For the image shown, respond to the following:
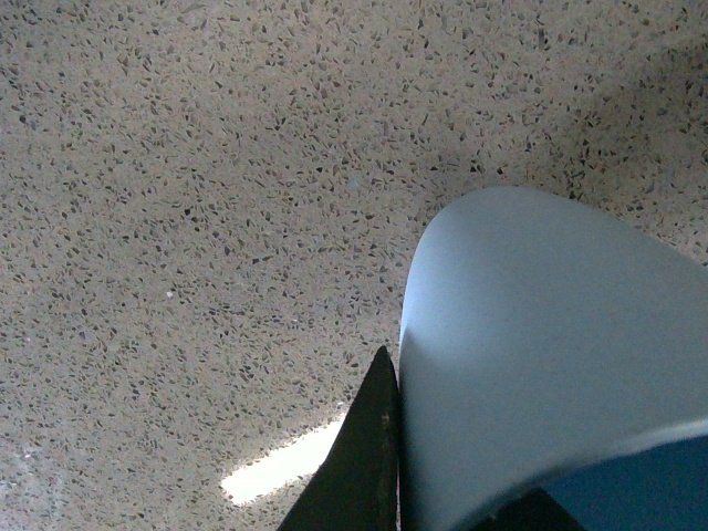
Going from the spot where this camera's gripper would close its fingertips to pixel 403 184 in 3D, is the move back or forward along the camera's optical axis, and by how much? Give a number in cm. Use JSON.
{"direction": "forward", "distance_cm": 6.1}

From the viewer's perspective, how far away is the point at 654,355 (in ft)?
0.182

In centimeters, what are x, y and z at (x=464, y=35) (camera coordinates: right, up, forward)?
(3.8, 8.1, 14.9)

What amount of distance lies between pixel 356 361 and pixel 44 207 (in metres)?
0.139

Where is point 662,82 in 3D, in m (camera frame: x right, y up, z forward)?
(0.105, 0.065, 0.149)

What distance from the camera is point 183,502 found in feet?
0.663

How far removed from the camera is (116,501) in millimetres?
204

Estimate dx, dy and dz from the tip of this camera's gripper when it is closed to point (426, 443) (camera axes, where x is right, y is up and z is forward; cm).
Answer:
(0.2, -0.5, -3.5)

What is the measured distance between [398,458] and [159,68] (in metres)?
0.157

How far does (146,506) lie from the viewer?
0.204 m

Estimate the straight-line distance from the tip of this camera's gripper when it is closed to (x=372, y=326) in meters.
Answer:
0.075

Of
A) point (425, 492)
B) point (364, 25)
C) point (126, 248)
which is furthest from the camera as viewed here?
point (126, 248)

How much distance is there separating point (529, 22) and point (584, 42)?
0.065ft

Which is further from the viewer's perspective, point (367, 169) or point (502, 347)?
point (367, 169)

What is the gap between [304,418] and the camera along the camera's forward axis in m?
0.188

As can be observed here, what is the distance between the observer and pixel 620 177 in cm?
15.7

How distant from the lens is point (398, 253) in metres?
0.169

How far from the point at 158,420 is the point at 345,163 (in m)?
0.137

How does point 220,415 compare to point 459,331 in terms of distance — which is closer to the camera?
point 459,331

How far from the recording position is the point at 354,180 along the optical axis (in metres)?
0.163

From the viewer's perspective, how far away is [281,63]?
0.511 feet

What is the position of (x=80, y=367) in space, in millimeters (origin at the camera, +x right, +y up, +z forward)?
(-118, -41, 189)

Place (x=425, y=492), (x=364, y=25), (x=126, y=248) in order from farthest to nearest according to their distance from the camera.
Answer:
(x=126, y=248) → (x=364, y=25) → (x=425, y=492)

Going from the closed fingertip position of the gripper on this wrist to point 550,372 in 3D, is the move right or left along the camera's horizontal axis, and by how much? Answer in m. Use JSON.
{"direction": "right", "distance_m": 0.018}

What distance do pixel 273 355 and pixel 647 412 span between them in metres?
0.149

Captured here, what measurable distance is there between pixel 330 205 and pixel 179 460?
0.133m
